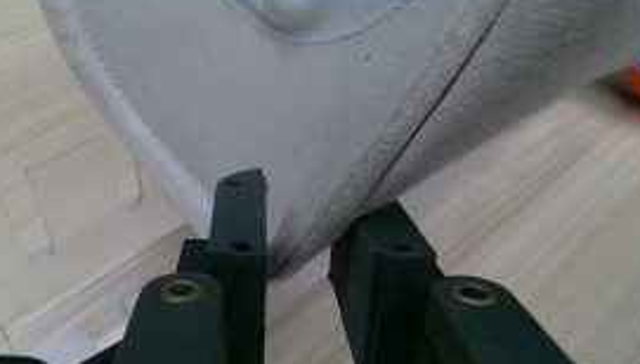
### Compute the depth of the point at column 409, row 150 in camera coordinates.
85 mm

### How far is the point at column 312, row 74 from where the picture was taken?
136 mm

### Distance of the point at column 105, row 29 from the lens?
172 mm

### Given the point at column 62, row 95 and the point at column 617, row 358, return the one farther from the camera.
The point at column 62, row 95

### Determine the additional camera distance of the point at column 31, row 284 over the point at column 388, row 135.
102 mm

